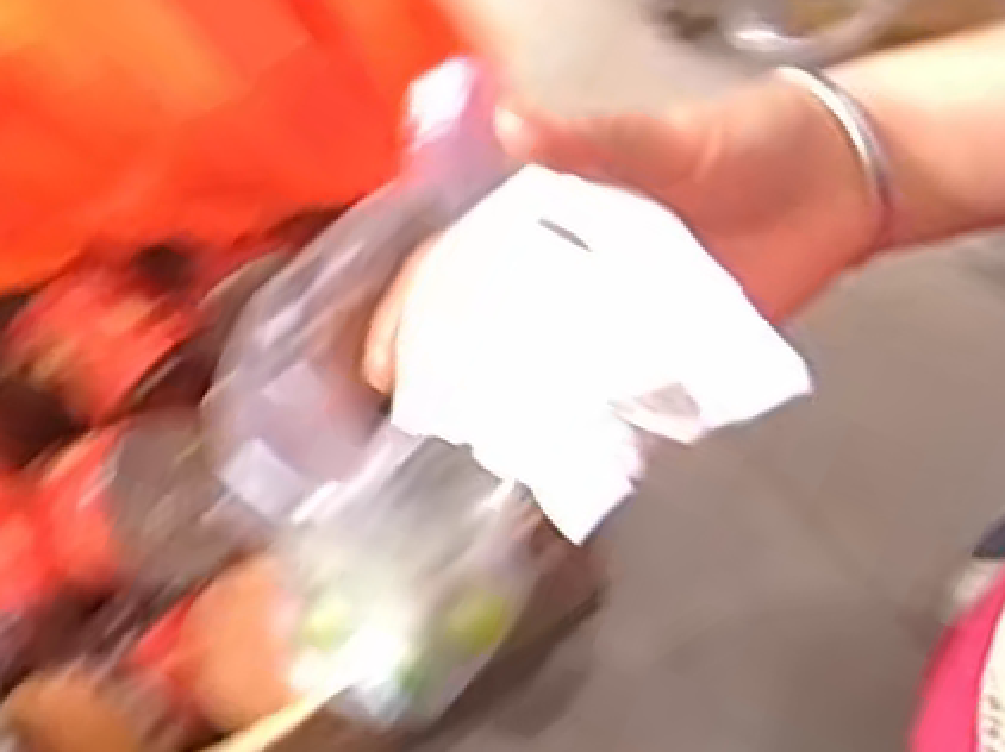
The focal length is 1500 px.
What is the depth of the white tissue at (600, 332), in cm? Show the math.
Opposite edges: (522, 168), (746, 422)
Actual size: about 8.8 cm
Size in pixels = sqrt((746 - 522)^2 + (422 - 168)^2) = 339 px
Distance = focal length * actual size / size in pixels = 1500 * 8.8 / 339 = 38.9 cm
